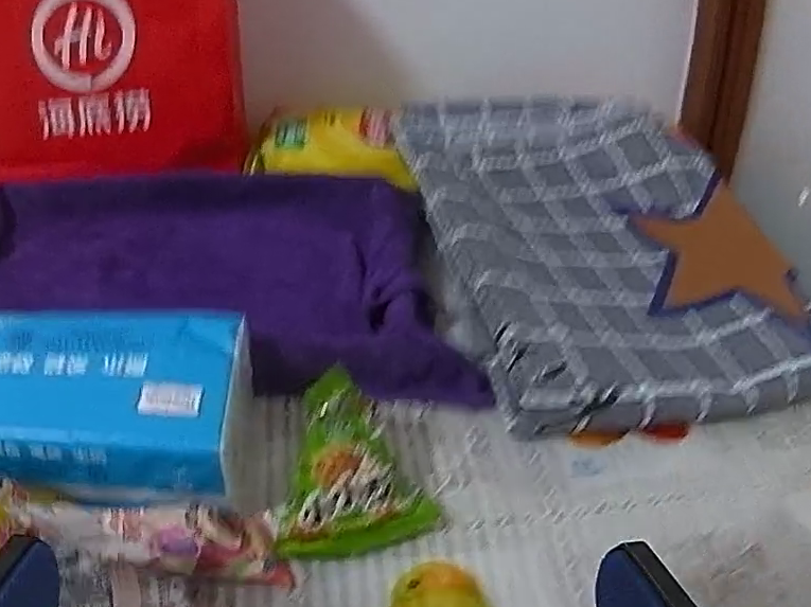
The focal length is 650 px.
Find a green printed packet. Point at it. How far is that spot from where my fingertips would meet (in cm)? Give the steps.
Where the fingertips would meet: at (331, 537), depth ≈ 12.9 cm
Green printed packet: at (351, 500), depth ≈ 26.9 cm
Forward = object depth − fingertip depth = 26.9 − 12.9 = 14.0 cm
Right of the fingertips ≈ 1.0 cm
Down from the fingertips ≈ 2.3 cm
Distance = √(forward² + right² + down²) = √(14.0² + 1.0² + 2.3²) = 14.2 cm
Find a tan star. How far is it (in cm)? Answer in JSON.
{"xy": [722, 256], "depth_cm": 40.4}
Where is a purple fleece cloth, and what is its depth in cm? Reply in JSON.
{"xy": [315, 262], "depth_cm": 44.7}
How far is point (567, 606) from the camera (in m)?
0.25
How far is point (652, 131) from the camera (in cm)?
47.6
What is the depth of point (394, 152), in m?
0.52
